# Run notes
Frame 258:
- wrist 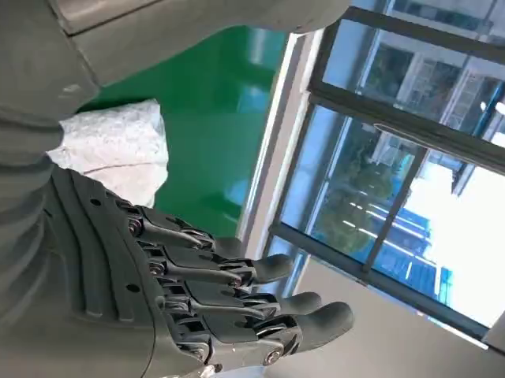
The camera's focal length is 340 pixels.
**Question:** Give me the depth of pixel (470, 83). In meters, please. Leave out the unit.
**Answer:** 2.34

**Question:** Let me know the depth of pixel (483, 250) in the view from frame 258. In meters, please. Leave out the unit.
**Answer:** 2.58

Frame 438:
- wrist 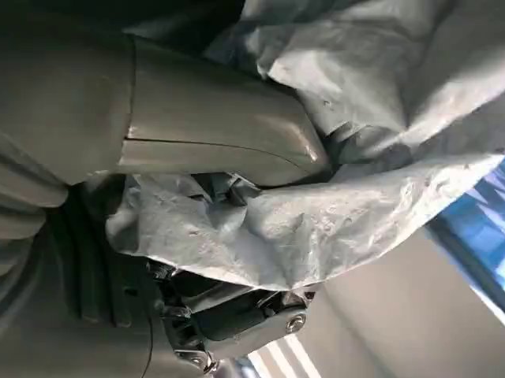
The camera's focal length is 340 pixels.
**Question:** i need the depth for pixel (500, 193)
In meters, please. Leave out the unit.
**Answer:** 2.45

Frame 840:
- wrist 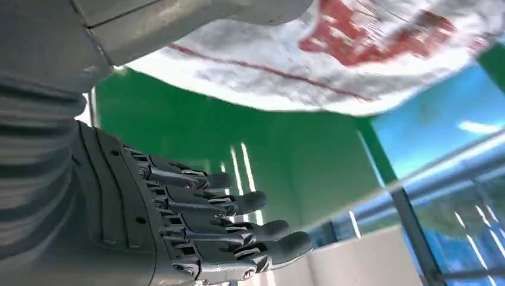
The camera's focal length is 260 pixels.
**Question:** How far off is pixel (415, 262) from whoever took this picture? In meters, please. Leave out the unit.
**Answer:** 2.68

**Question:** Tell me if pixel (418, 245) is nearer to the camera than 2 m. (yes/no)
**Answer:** No.

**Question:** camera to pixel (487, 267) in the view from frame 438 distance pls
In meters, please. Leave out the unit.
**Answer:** 2.66

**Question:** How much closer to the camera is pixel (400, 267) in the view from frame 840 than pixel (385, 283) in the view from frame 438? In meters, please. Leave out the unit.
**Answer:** 0.53

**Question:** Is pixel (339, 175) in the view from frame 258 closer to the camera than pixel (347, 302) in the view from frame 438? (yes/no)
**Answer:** Yes.

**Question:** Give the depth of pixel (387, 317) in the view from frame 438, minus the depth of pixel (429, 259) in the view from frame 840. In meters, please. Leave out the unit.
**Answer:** 0.71

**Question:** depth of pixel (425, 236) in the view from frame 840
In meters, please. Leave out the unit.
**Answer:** 2.72

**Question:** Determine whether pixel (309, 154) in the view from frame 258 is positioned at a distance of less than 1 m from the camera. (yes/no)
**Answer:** No.

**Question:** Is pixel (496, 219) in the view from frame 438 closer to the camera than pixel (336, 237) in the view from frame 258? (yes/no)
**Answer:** Yes.

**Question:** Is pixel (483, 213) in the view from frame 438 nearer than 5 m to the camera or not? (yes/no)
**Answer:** Yes.

